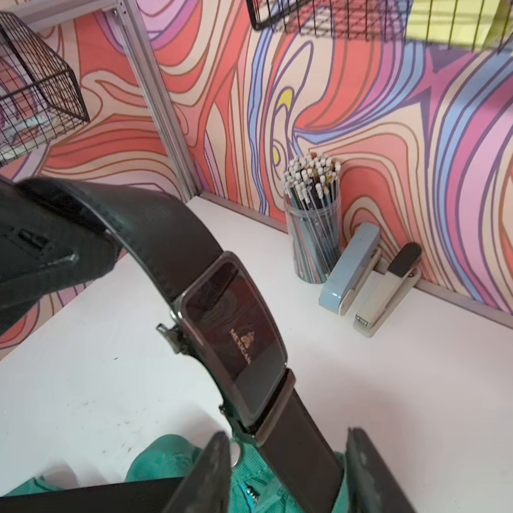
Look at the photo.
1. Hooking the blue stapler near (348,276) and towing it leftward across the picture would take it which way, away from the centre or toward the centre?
toward the centre
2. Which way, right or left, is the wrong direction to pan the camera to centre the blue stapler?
left
